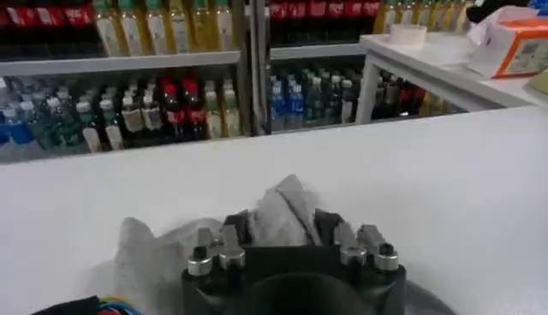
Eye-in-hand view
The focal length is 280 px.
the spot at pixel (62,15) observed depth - 81.1 cm
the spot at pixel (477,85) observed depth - 51.8 cm
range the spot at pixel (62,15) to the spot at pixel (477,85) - 107.0 cm
